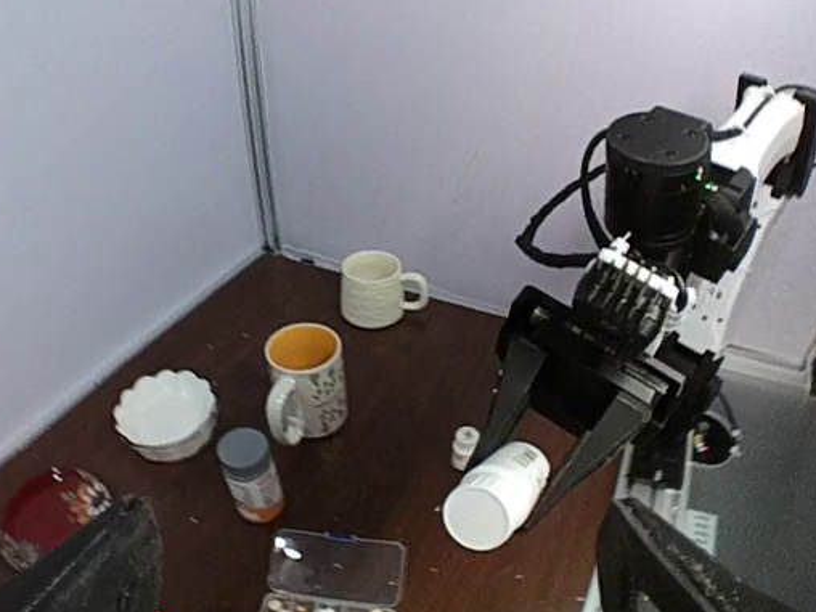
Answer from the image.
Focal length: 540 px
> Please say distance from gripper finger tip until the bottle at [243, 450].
Approx. 44.5 centimetres
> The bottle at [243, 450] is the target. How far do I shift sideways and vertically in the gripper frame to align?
Left by 13.3 centimetres, down by 29.0 centimetres
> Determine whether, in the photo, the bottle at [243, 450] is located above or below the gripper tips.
Above
